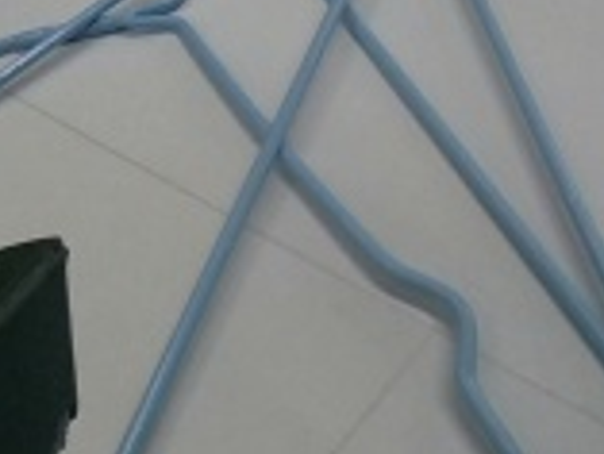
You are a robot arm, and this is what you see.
[request] I'd like the distance from the camera to the point at (452, 178). [inches]
[reply] 8.8
[request] From the camera, how far is the point at (452, 217) in inches?
[reply] 8.5
[request] Report the depth value at the point at (117, 232). [inches]
[reply] 8.8
[request] For my depth test, please say which of the point at (594, 101) and the point at (294, 332) is the farther object.
[reply] point at (594, 101)
[request] Measure the point at (332, 28) to the point at (594, 101), straight line. [inches]
[reply] 3.3
[request] From this vantage point, how far off is the point at (513, 252) in inches?
[reply] 8.1
[request] Give the 3D distance separating the point at (294, 332) and the point at (452, 178). [inches]
[reply] 2.5
